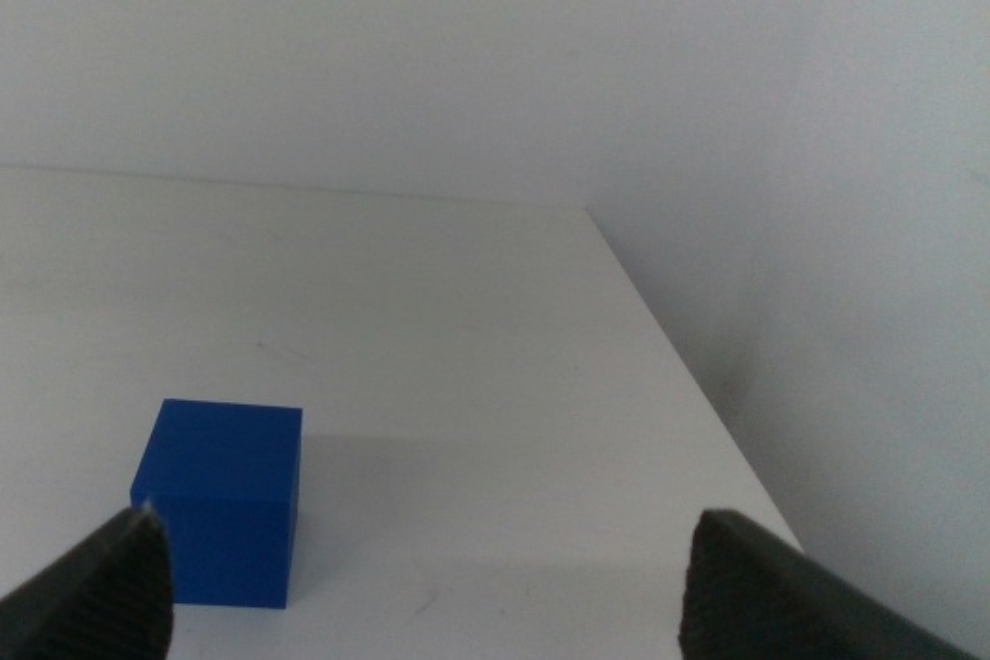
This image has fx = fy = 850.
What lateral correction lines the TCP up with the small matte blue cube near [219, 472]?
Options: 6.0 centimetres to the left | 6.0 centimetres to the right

6.0 centimetres to the left

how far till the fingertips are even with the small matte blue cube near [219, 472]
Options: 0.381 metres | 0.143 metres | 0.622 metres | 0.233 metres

0.143 metres

